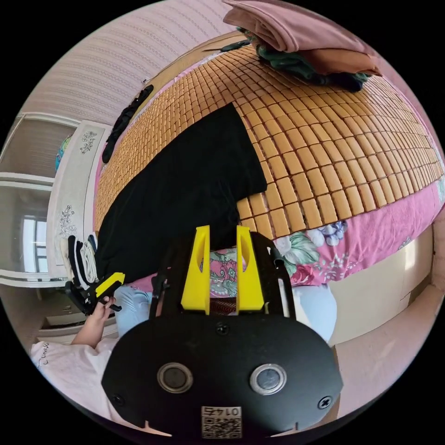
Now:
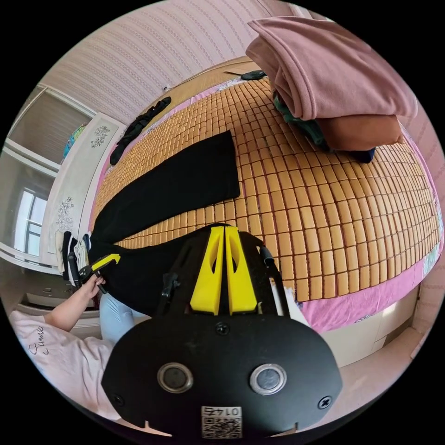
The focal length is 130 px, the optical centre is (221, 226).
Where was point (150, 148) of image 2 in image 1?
[141, 129]
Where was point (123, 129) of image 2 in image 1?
[110, 129]
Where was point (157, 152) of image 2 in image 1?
[149, 128]
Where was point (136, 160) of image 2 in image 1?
[129, 145]
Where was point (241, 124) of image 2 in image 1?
[231, 80]
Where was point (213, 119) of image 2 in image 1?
[201, 84]
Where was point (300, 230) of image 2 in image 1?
[318, 144]
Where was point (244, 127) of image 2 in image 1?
[234, 80]
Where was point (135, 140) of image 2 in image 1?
[124, 131]
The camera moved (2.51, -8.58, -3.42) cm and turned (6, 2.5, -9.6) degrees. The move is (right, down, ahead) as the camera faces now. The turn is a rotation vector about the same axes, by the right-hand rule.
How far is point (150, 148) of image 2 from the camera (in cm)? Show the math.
In image 1: (141, 129)
Lens distortion: too large to triangulate
Estimated depth ≈ 48.8 cm
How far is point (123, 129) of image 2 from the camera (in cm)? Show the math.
In image 1: (110, 129)
Lens distortion: too large to triangulate
Estimated depth ≈ 109.5 cm
